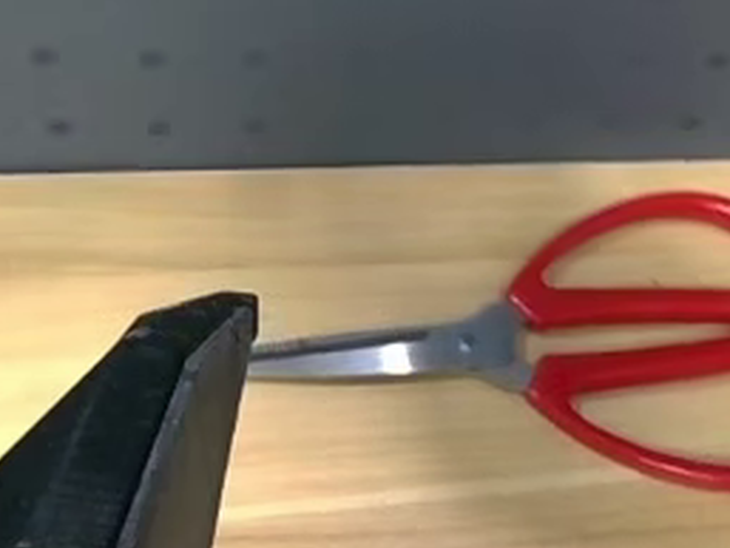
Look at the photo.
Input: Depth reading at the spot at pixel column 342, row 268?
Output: 294 millimetres
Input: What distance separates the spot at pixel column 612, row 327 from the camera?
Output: 284 millimetres
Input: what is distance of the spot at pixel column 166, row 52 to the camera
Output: 270 millimetres
